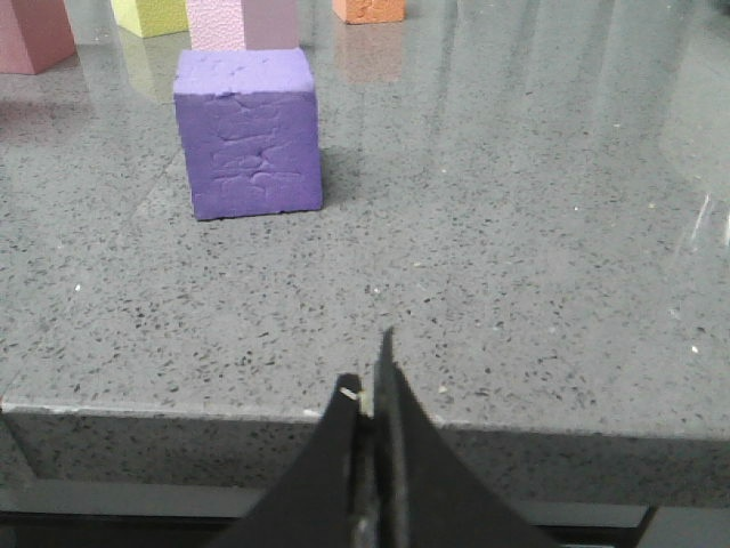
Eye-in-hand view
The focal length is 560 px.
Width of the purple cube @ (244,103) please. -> Maybe 5.7cm.
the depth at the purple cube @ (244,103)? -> About 23.4cm.
